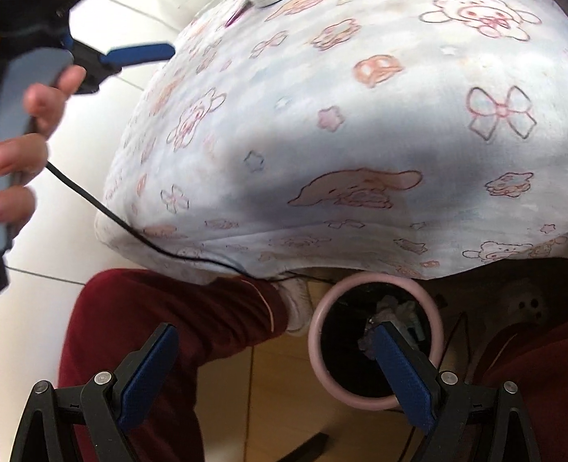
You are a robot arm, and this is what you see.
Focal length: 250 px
- Does the camera see pixel x=185, y=377 at a greater distance than pixel x=156, y=130?
[A] Yes
[B] No
- A
- Pixel x=348, y=289 is how far from the camera?
[A] 7.9 cm
[B] 31.4 cm
[C] 19.8 cm
[D] 12.5 cm
- B
- Taking depth into account, what's the distance between pixel x=348, y=289 and pixel x=185, y=377?
[A] 14.0 cm
[B] 8.0 cm
[C] 24.6 cm
[D] 4.6 cm
- C
- Along the viewing direction, how far away is pixel x=387, y=280?
[A] 18.3 cm
[B] 27.6 cm
- B
- From where the camera sits, does pixel x=182, y=239 lie nearer than pixel x=294, y=68?
[A] No
[B] Yes
- A
- From the camera, how far is pixel x=231, y=69?
[A] 4.6 cm
[B] 10.1 cm
[C] 6.8 cm
- B
